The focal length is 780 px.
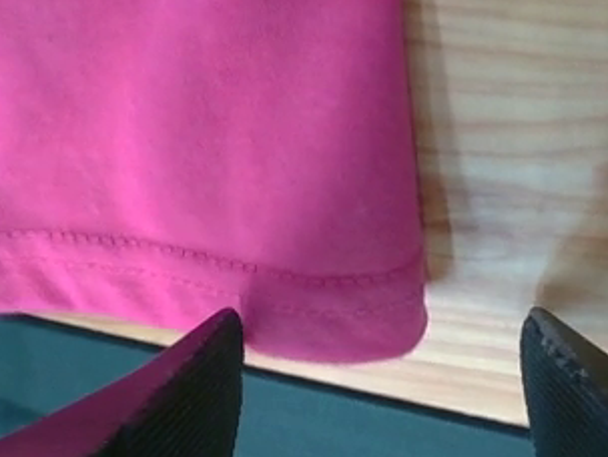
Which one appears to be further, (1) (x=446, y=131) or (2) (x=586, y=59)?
(1) (x=446, y=131)

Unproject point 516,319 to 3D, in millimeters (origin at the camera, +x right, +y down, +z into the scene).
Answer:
(42, 18, 150)

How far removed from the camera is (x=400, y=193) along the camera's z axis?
12.9cm

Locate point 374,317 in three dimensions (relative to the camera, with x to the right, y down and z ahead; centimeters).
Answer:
(1.3, 1.6, 14.2)

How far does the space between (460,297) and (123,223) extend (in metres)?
0.068

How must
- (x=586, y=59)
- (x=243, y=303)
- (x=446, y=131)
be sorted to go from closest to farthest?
(x=586, y=59) < (x=446, y=131) < (x=243, y=303)

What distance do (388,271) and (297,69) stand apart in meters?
0.040

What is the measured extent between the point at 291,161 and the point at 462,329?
0.183 feet

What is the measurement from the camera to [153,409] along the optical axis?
9.7 centimetres

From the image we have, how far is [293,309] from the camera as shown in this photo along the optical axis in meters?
0.147

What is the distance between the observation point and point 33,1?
13.4 cm

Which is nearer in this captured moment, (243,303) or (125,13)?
(125,13)

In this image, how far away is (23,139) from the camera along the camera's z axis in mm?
154

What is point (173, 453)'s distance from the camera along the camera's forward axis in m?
0.103

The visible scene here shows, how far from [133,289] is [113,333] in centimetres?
7.1

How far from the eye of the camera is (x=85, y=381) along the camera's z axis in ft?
0.840

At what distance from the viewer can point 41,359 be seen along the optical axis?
260mm

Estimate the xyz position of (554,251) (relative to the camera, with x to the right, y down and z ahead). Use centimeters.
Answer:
(4.4, 0.4, 13.4)

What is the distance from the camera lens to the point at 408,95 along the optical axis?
4.85 inches

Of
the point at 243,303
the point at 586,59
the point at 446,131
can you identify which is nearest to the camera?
the point at 586,59

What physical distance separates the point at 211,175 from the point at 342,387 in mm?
79

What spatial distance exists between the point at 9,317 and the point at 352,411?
11.7cm
